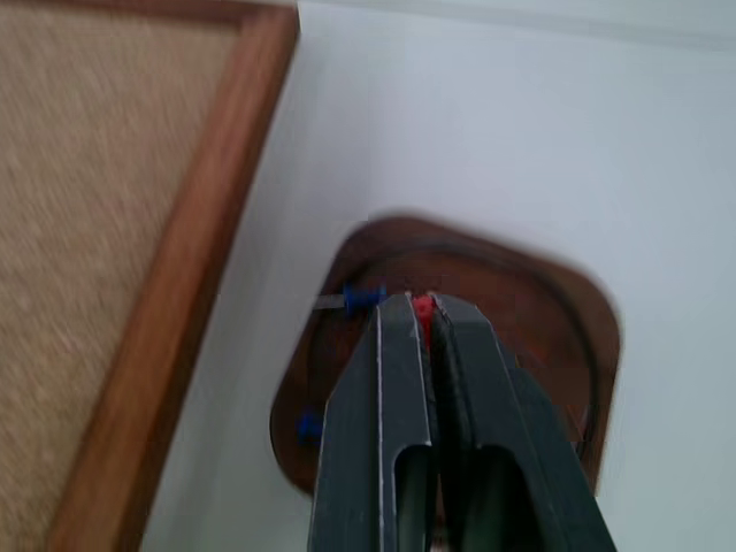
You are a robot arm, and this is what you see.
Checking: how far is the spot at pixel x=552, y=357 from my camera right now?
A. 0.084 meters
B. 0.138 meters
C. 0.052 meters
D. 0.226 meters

B

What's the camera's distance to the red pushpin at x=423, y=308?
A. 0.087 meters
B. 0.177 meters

A

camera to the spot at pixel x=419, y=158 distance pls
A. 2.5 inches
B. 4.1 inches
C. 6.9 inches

C

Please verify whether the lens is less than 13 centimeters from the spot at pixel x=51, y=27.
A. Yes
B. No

B

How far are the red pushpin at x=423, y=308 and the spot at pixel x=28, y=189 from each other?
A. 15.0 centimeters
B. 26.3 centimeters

A

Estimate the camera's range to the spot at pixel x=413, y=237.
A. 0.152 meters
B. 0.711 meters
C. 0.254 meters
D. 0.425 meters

A

